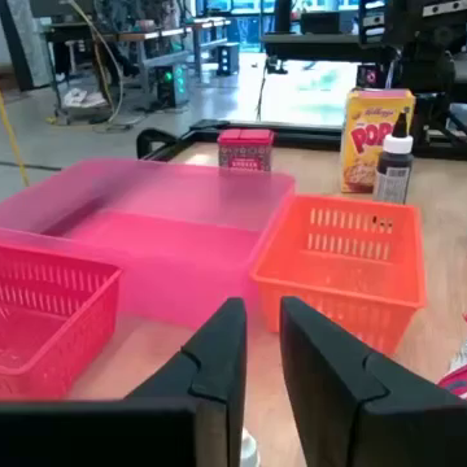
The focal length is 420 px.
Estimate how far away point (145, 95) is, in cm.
459.0
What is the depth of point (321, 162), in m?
0.643
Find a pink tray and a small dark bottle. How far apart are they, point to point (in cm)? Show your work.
Pink tray: at (171, 221), depth ~ 49.3 cm
Small dark bottle: at (393, 169), depth ~ 43.5 cm
Offset in the image plane ~ 24.2 cm
Depth offset = 49.3 - 43.5 = 5.8 cm
Straight-line distance = sqrt(offset in the image plane**2 + depth offset**2) = sqrt(24.2**2 + 5.8**2) = 24.9 cm
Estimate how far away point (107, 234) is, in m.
0.474
